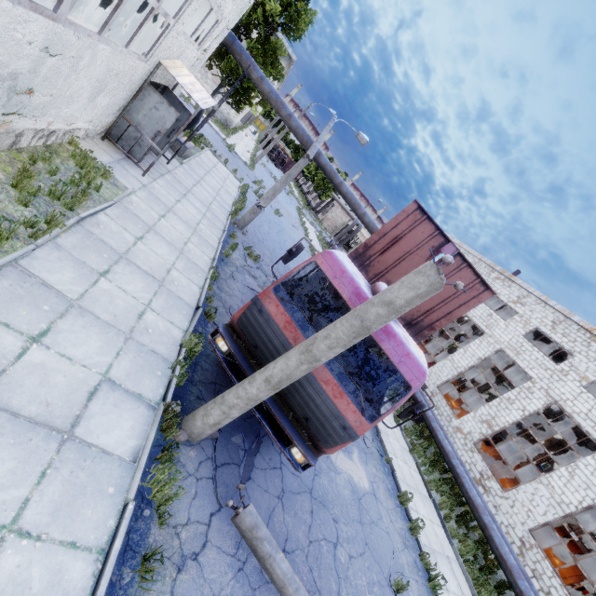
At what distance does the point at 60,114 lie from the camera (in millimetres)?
6582

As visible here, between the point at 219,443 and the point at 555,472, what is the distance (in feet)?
59.9

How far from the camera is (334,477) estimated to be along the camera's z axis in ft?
25.4

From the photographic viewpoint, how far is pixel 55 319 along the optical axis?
4.54 meters

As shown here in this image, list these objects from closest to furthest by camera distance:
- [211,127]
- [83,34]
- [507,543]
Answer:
[83,34] < [507,543] < [211,127]

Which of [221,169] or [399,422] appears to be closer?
[399,422]

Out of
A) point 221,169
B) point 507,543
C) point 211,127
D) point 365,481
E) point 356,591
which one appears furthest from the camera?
point 211,127

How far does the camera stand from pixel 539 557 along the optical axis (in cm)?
1355

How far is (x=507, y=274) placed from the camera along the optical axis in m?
23.6

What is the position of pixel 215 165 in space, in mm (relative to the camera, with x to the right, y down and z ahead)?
(-5337, -8593, 19297)

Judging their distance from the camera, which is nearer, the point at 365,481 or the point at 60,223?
the point at 60,223

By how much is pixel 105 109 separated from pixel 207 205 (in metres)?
5.28

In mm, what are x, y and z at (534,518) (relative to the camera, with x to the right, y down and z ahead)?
(11443, 10676, 14445)

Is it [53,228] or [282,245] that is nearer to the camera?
[53,228]

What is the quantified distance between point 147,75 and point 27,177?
17.9 ft

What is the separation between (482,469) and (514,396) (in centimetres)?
481

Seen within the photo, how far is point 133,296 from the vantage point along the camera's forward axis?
615cm

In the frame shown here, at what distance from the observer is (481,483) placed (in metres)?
16.6

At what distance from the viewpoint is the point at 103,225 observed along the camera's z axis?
6.82 metres

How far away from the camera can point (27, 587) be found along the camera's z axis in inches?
108

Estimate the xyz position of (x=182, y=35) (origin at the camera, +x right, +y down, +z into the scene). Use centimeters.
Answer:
(-337, -768, 873)

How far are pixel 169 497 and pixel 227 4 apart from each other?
1331 cm

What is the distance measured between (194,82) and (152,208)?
4386mm
